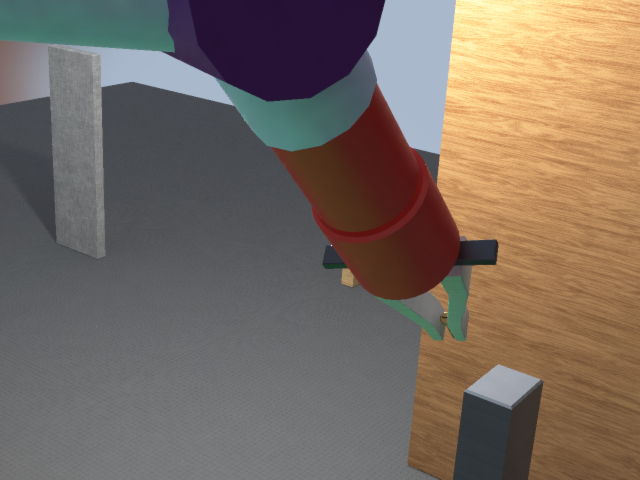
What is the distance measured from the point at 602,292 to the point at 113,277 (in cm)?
198.1

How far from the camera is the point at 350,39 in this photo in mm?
341

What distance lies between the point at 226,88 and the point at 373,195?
0.09 metres

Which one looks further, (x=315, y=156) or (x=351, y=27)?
(x=315, y=156)

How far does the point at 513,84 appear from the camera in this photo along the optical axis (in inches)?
79.98

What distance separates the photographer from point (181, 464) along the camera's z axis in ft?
7.96

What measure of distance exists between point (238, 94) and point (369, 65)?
0.06 metres

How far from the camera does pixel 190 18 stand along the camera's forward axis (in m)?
0.31

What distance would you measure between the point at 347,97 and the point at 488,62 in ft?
5.69

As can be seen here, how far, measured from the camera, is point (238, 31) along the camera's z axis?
318mm

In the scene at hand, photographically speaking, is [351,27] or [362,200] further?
[362,200]

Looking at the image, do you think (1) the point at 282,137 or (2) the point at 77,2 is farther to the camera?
(1) the point at 282,137

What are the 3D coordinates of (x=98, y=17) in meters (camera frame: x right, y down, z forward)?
(-0.074, -0.074, 0.321)

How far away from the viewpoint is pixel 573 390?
7.005 ft

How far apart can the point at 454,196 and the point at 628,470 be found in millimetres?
712

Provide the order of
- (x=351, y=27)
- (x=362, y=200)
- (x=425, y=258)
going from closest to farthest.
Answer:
(x=351, y=27) → (x=362, y=200) → (x=425, y=258)

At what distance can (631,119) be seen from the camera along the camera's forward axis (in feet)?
6.24

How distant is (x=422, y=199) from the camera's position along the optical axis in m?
0.45

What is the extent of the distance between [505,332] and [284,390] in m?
0.83

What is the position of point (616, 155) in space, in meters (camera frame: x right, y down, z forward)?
(0.598, -0.170, 1.939)

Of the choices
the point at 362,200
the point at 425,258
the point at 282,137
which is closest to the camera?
the point at 282,137

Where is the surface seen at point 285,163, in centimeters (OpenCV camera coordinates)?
(-1.5, -3.3, 42.0)

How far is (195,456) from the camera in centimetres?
246.3
